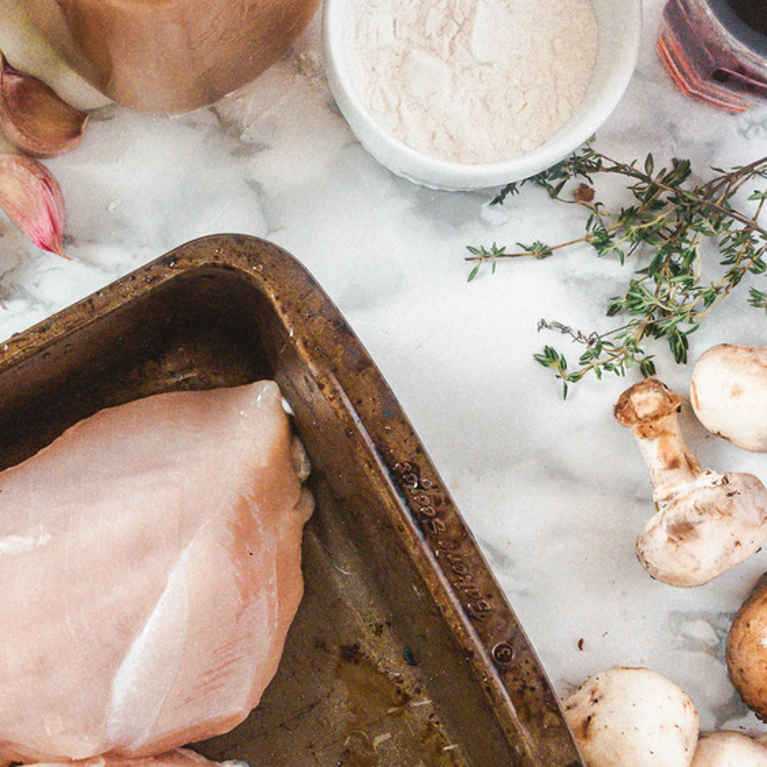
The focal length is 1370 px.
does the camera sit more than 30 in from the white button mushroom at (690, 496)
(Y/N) N.
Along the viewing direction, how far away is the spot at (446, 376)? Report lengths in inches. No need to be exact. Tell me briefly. Estimated at 18 in.
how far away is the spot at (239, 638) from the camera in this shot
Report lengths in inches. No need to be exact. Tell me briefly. Somewhere near 16 in.
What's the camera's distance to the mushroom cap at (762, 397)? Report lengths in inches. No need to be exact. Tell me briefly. 16 in or so.
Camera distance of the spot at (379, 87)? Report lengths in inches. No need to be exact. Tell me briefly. Close to 17 in.
